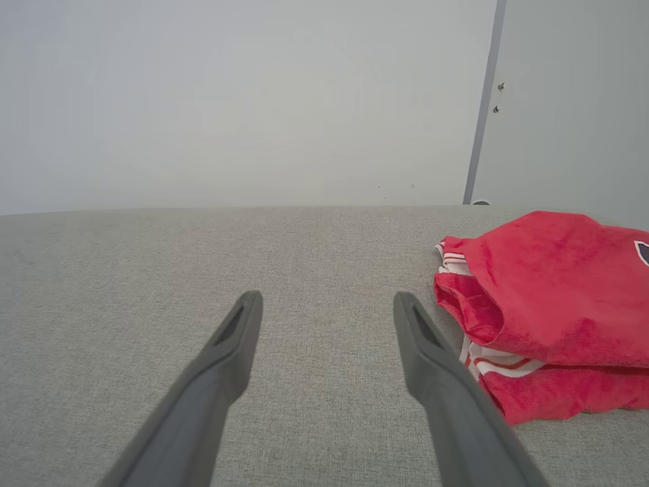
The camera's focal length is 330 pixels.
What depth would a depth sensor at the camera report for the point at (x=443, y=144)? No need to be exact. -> 0.62 meters
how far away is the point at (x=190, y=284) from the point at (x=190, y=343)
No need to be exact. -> 0.08 meters
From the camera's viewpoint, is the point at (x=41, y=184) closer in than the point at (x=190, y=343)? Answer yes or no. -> no
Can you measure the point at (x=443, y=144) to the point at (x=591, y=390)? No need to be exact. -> 0.50 meters
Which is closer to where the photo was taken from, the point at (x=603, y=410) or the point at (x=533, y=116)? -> the point at (x=603, y=410)
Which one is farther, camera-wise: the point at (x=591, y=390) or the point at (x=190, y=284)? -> the point at (x=190, y=284)
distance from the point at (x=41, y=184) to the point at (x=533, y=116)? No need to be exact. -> 1.02 meters
